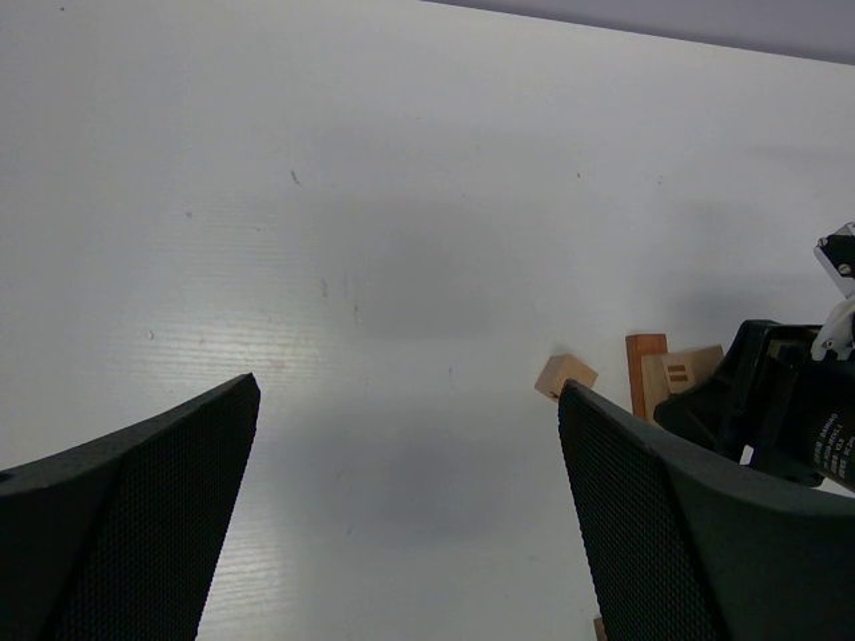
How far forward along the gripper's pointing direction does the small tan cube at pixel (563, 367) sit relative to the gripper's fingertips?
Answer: 5.7 inches.
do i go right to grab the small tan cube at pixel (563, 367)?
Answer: Yes.
